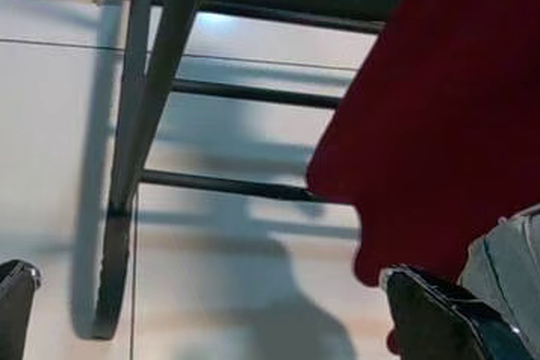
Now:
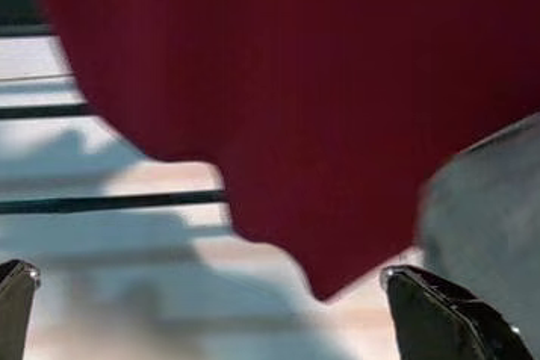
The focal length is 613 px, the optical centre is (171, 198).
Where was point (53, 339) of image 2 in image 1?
[226, 318]
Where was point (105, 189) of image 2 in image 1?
[278, 176]
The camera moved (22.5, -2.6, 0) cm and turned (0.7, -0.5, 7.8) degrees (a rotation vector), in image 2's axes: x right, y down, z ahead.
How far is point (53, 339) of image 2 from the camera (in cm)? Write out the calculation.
Same point in image 1: (226, 318)
Lens distortion: small
With the camera's turn undone = (226, 318) rotated by (-0.7, 0.5, -7.8) degrees = (248, 317)
Disparity in x = 248 - 53 = 195 px
Pixels from centre = 248 - 171 = 77 px
Depth = (focal length · move right - pixels from centre · move ahead) / disparity = (613 · 22.5 - 77 · 0) / 195 = (13792.5 - 0) / 195 = 13792.5 / 195 = 70.7 cm
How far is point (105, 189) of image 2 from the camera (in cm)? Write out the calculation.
Same point in image 1: (278, 176)
Lens distortion: small
With the camera's turn undone = (278, 176) rotated by (-0.7, 0.5, -7.8) degrees = (280, 169)
Disparity in x = 280 - 105 = 175 px
Pixels from centre = 280 - 171 = 109 px
Depth = (focal length · move right - pixels from centre · move ahead) / disparity = (613 · 22.5 - 109 · 0) / 175 = (13792.5 - 0) / 175 = 13792.5 / 175 = 78.8 cm
